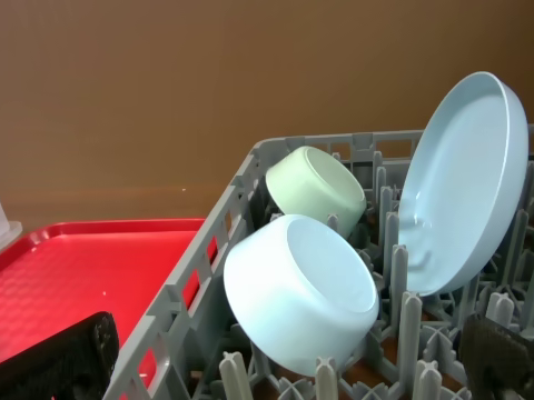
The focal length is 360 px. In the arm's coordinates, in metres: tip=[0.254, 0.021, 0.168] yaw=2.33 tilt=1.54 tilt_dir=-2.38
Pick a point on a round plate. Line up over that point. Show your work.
Round plate: at (468, 161)
Where the gripper would land: below the picture
Offset right in the picture ≈ 0.154 m
Offset up in the picture ≈ 0.233 m
Picture right, in the arm's axes = (cos(yaw), sin(yaw)) = (cos(2.33), sin(2.33)) = (-0.688, 0.725)
Picture up, in the arm's axes = (-sin(yaw), cos(yaw)) = (-0.725, -0.688)
Move = offset right × picture right + offset up × picture up = 0.154 × (-0.688, 0.725) + 0.233 × (-0.725, -0.688) = (-0.275, -0.049) m
New position = tip + move = (0.254, 0.021) + (-0.275, -0.049) = (-0.021, -0.028) m
Length of the move = √((-0.275)² + (-0.049)²) = 0.279 m
Already lined up (within 0.02 m)? 0.279 ≥ 0.02, so no
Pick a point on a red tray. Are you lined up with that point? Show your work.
Red tray: at (83, 268)
Where the gripper would land: below the picture
Offset right in the picture ≈ -0.275 m
Offset up in the picture ≈ 0.291 m
Picture right, in the arm's axes = (cos(yaw), sin(yaw)) = (cos(2.33), sin(2.33)) = (-0.688, 0.725)
Picture up, in the arm's axes = (-sin(yaw), cos(yaw)) = (-0.725, -0.688)
Move = offset right × picture right + offset up × picture up = -0.275 × (-0.688, 0.725) + 0.291 × (-0.725, -0.688) = (-0.022, -0.400) m
New position = tip + move = (0.254, 0.021) + (-0.022, -0.400) = (0.232, -0.379) m
Length of the move = √((-0.022)² + (-0.400)²) = 0.401 m
Lined up (within 0.02 m)? 0.401 ≥ 0.02, so no
